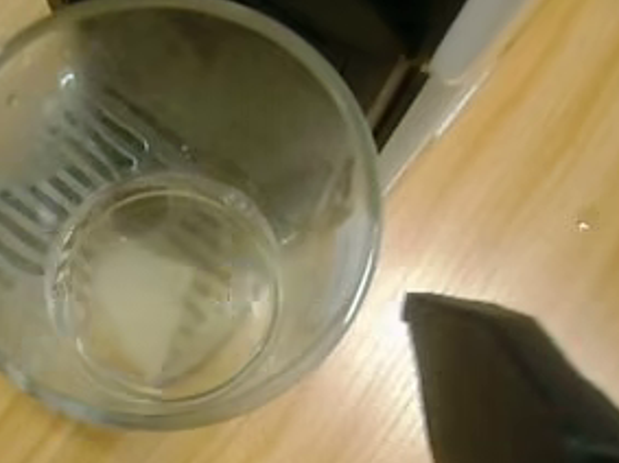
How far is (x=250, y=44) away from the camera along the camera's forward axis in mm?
116

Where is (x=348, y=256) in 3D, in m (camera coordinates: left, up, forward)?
(-0.007, -0.004, 0.116)

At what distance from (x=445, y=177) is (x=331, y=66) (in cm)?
12.9

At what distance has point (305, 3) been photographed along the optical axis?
0.108 meters

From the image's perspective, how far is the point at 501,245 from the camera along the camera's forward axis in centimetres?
23.4

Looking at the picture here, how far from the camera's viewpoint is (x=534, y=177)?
0.244 metres

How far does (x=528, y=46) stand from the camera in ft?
0.847

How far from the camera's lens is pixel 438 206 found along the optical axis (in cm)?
23.4

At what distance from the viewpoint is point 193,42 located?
0.390 ft

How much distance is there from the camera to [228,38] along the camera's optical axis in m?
0.116

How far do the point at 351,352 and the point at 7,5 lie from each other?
6.50 inches

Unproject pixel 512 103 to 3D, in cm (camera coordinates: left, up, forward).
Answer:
(-6.6, 4.0, 25.1)

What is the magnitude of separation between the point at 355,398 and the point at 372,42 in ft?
0.424

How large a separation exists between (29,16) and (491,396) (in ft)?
0.659

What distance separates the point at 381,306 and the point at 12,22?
157 millimetres

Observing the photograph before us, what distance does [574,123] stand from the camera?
252mm

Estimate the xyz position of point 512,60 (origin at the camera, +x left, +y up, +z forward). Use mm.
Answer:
(-66, 55, 256)

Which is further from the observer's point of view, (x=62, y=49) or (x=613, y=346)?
(x=613, y=346)

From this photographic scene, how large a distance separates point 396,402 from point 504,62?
0.122 m
